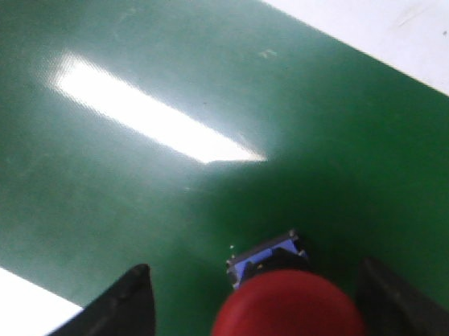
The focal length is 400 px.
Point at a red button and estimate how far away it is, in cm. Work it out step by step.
Location: (288, 329)
Edges: (213, 327), (364, 327)
Size in pixels = 364 - 213 = 151 px
Real size ≈ 3.5 cm
Distance from the camera = focal length × real size / size in pixels = 400 × 3.5 / 151 = 9.3 cm
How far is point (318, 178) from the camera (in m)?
0.167
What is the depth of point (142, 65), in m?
0.166
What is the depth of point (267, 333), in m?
0.090
